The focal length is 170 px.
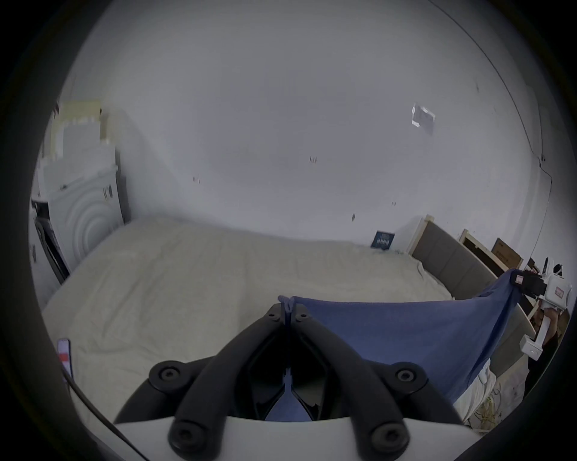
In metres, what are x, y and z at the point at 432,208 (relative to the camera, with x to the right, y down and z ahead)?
(1.131, -0.180, 1.021)

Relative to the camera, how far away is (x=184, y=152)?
780 millimetres

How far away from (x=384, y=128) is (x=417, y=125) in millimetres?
283

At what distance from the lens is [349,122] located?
75.7cm

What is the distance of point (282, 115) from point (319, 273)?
2.631ft

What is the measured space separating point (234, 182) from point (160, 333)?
0.789 meters

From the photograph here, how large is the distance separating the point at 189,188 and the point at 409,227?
1.537 metres

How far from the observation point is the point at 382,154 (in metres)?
0.845

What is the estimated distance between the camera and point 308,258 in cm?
85.6

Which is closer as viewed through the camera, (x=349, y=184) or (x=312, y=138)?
(x=312, y=138)

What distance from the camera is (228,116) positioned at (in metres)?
0.713

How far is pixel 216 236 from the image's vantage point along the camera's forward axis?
869 mm

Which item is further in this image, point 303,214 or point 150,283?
point 303,214

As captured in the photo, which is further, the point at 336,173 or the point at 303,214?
the point at 303,214

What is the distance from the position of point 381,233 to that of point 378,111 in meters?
0.801

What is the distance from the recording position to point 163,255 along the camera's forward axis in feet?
2.054

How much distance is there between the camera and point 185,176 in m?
0.843

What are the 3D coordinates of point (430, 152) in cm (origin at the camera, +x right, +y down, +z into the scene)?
(97.7, -54.2, 82.2)

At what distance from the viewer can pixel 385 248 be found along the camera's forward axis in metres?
1.154

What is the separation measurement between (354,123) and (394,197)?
0.547 m

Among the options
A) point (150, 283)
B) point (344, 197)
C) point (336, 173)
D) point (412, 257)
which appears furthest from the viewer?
point (412, 257)

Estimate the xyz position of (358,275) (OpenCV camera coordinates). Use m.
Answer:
(0.346, 0.224, 0.787)

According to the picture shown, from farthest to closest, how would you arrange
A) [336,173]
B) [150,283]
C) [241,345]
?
[336,173] → [150,283] → [241,345]
